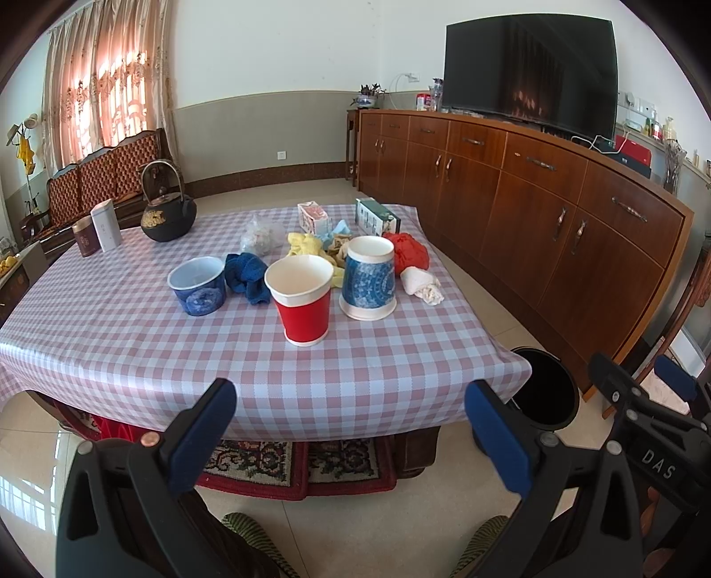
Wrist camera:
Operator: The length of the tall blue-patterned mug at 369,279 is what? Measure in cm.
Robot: about 10.0 cm
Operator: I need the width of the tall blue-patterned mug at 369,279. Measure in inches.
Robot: about 2.3 in
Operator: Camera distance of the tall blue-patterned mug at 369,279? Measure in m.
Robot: about 0.298 m
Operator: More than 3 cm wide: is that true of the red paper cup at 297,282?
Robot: yep
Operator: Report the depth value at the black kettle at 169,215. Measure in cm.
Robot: about 47.9 cm
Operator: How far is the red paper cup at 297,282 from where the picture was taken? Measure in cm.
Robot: about 25.6 cm
